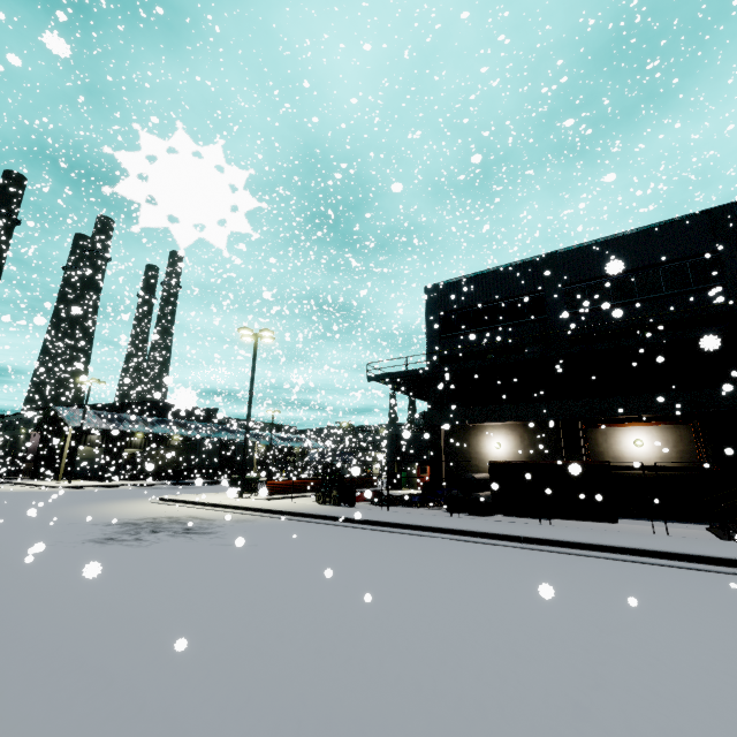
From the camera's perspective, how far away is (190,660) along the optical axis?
4.05 metres

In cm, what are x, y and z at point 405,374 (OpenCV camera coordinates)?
(236, 40, 2325)

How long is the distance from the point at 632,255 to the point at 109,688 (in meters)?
26.0

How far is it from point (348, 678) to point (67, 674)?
2.87 metres

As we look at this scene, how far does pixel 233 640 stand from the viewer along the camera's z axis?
14.9 ft

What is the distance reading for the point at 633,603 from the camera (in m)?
3.96

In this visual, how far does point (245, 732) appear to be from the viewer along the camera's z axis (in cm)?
297

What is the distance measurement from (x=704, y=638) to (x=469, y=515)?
1181 cm

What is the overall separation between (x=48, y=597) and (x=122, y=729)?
4406 millimetres

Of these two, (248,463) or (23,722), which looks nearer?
(23,722)

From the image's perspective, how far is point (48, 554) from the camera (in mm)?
8703

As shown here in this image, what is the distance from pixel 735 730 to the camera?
10.1ft

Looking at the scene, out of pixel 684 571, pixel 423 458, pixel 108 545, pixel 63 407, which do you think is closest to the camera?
pixel 684 571

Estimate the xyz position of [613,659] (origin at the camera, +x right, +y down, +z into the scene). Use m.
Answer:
(2.81, 3.34, 4.23)

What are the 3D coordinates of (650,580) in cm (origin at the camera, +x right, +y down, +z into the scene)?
(557, 420, 729)

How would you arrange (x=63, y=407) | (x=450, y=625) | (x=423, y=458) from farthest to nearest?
(x=63, y=407), (x=423, y=458), (x=450, y=625)

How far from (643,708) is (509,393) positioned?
20.3 metres

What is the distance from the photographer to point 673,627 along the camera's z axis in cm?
514

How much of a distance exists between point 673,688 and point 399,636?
9.38 feet

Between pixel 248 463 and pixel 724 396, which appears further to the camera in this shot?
pixel 248 463

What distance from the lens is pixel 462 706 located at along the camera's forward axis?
3.35m

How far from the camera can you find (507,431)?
22.2 meters

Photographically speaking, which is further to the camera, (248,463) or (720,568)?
(248,463)
